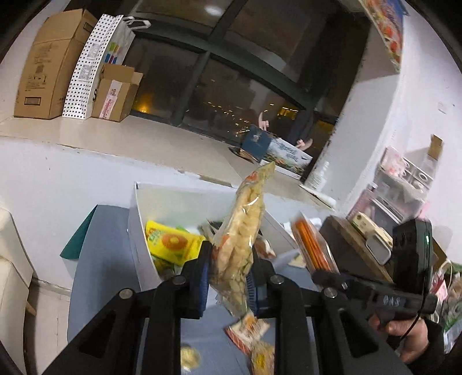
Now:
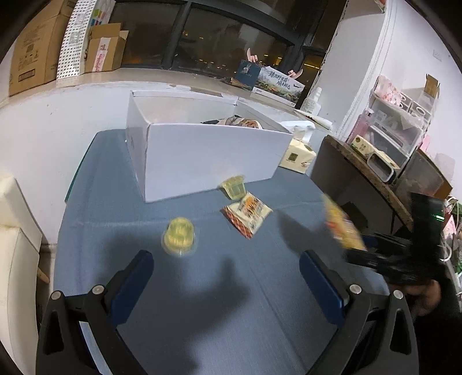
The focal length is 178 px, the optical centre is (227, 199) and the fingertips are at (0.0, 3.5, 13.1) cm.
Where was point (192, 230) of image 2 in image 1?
[197, 355]
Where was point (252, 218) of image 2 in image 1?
[251, 338]
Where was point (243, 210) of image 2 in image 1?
[244, 332]
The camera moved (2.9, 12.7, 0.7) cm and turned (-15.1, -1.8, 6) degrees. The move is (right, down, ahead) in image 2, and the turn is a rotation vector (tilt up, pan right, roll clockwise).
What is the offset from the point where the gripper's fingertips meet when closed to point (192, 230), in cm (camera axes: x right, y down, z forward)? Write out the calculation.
Same point in image 1: (197, 355)
Lens distortion: too large to triangulate
Estimated depth ≈ 21.8 cm
Right of the camera ≈ -4.4 cm
Down from the camera ≈ 3.9 cm
From the fingertips = (right, down, depth) − fingertips = (-4.4, 3.9, 21.8) − (0.0, 3.5, 13.1) = (-4.4, 0.4, 8.7) cm
Is that point where the fingertips would close? no
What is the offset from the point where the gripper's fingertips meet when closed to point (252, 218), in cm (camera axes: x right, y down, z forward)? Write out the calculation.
Same point in image 1: (251, 338)
Lens distortion: too large to triangulate
Estimated depth ≈ 26.7 cm
Right of the camera = (x − centre x) × depth / focal length = (252 − 227) × 26.7 / 178 = 3.8 cm
Down from the camera = (y − centre y) × depth / focal length = (218 − 199) × 26.7 / 178 = 2.9 cm
From the fingertips = (right, down, depth) − fingertips = (3.8, 2.9, 26.7) − (0.0, 3.5, 13.1) = (3.8, -0.6, 13.6) cm
Is that point where the fingertips would close? no
